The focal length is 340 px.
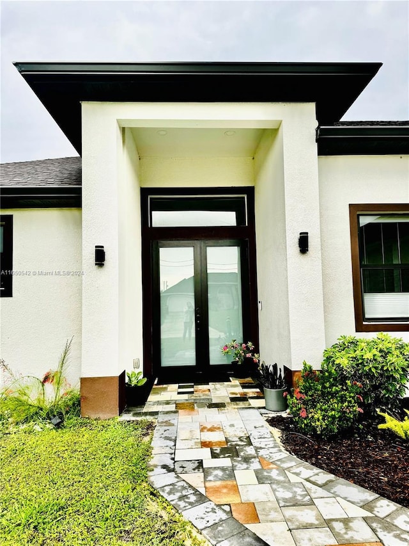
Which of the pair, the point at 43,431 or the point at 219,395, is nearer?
the point at 43,431

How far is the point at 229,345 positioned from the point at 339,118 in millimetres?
3960

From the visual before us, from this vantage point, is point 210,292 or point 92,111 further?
point 210,292

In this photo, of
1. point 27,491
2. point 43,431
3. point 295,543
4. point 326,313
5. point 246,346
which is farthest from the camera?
point 246,346

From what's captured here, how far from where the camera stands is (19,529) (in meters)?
2.08

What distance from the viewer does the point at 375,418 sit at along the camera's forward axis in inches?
143

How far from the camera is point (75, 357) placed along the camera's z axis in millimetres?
4785

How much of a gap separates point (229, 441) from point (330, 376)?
50.0 inches

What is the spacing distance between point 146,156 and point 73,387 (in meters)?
3.93

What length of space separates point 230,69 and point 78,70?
176cm

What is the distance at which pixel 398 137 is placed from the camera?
4.46m

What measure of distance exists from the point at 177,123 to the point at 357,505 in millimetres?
4294

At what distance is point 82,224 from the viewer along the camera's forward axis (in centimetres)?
452

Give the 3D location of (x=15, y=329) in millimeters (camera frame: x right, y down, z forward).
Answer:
(-2690, 807, 4758)

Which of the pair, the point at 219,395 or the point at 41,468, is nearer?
the point at 41,468

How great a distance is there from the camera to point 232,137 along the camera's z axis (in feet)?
17.1

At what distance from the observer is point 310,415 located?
3357 mm

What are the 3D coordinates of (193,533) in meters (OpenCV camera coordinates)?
(-0.07, 1.56, 2.01)

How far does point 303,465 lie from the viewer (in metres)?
2.83

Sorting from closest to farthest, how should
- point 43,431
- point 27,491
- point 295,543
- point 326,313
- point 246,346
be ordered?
point 295,543, point 27,491, point 43,431, point 326,313, point 246,346

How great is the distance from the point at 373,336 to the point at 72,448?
12.7 ft

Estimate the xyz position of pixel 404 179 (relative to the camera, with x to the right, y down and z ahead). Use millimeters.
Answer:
(2807, -1312, 4711)

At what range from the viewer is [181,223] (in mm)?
6090
